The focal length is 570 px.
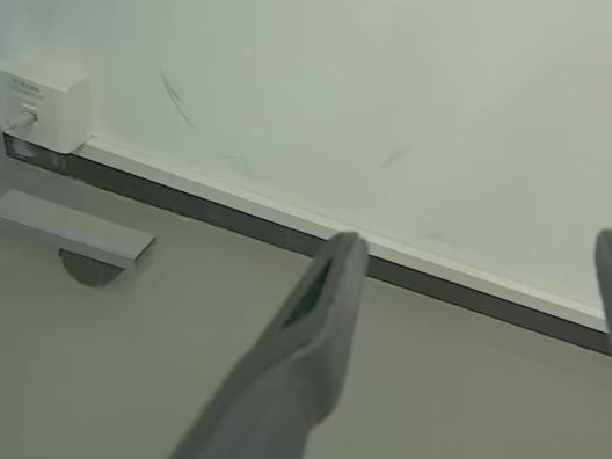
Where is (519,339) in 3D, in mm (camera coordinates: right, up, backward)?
(281, -149, -725)

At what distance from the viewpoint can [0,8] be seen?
73.2cm

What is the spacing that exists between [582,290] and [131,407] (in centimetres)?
52.3

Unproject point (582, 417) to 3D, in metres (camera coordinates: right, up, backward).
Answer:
(0.332, -0.235, -0.643)

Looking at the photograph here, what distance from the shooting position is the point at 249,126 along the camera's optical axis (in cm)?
70.7

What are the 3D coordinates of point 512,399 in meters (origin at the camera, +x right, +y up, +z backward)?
(0.246, -0.208, -0.658)

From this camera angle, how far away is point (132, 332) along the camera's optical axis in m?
0.682

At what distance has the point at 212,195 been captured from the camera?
773mm

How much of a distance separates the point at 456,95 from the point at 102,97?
43.0cm

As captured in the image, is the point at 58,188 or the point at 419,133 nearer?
the point at 419,133

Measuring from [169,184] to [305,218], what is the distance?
175 mm

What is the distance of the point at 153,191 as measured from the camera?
809 mm

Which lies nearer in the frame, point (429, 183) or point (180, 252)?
point (429, 183)

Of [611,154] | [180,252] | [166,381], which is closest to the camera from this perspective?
[611,154]

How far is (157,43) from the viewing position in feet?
2.239

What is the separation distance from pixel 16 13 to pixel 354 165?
41.4 cm

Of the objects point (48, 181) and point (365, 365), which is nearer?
point (365, 365)

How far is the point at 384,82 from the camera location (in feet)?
1.992

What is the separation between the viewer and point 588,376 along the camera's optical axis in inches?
27.21

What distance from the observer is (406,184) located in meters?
0.675

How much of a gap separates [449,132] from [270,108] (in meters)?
0.208

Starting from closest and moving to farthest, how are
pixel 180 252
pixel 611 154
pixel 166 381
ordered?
pixel 611 154
pixel 166 381
pixel 180 252

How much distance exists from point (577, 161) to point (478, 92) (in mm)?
136
